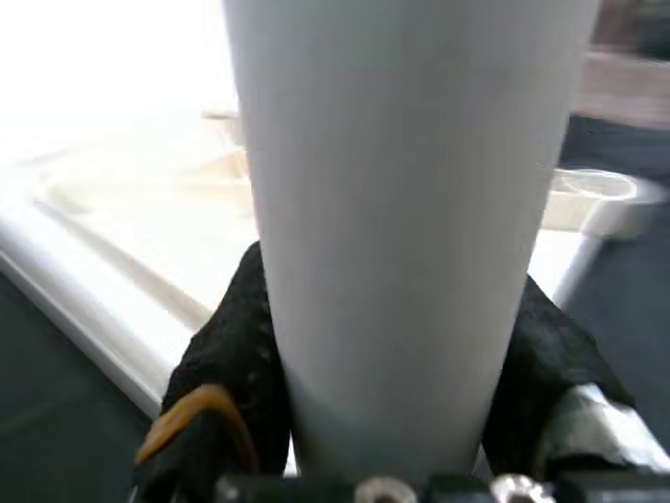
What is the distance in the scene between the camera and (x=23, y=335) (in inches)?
9.08

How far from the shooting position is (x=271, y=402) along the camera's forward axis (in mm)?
59

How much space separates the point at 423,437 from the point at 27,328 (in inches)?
10.04

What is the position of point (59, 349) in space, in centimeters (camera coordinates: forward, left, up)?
(22.3, 14.6, -5.4)

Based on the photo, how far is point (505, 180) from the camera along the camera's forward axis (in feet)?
0.16

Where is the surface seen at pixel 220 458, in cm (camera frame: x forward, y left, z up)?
(5.8, 1.6, -2.9)

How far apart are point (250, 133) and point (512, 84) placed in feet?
0.10

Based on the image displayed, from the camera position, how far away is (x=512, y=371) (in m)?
0.06

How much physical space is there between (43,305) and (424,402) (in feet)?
0.82

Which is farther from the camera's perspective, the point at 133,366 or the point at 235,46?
the point at 133,366

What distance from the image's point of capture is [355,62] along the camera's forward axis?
4.1 cm

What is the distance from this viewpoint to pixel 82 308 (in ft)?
0.69

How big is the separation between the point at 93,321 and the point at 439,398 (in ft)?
0.66

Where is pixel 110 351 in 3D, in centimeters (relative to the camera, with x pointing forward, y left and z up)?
(19.5, 10.4, -4.8)

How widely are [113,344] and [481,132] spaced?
0.662 ft

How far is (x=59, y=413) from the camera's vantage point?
0.20m

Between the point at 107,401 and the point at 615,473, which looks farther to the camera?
the point at 107,401

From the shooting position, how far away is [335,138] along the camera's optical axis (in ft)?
0.15

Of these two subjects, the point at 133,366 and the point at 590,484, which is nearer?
the point at 590,484

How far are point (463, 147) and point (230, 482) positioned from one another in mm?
48

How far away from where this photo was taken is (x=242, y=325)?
0.06 m
